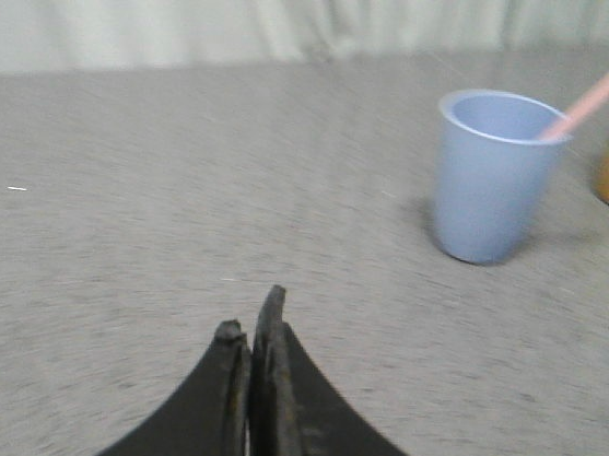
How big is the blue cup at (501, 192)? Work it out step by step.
True span ~ 12.0 cm
Endpoints: (497, 261), (507, 92)
Span in the image = sqrt((507 - 497)**2 + (261 - 92)**2) = 169 px
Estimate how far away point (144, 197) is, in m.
0.46
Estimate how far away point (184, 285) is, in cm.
37.2
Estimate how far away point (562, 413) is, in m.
0.29
